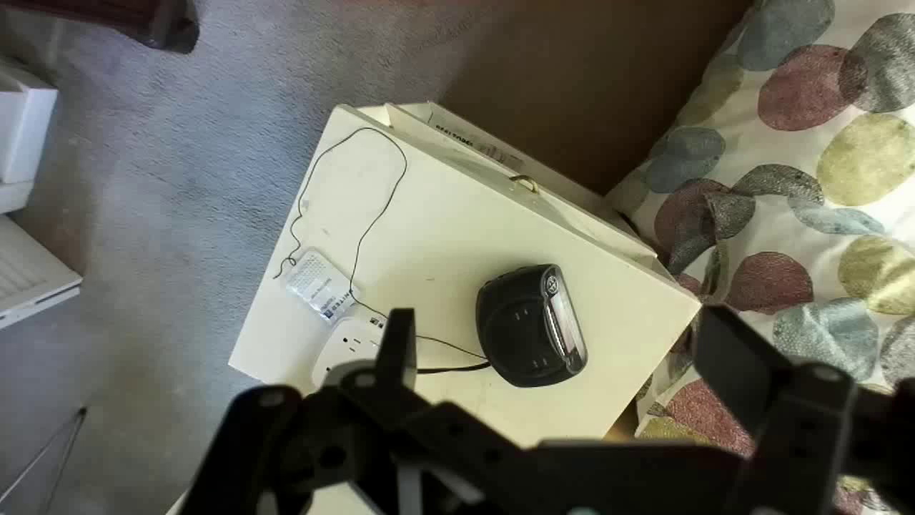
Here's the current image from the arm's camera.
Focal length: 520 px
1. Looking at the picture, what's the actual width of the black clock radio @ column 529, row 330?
10.8 centimeters
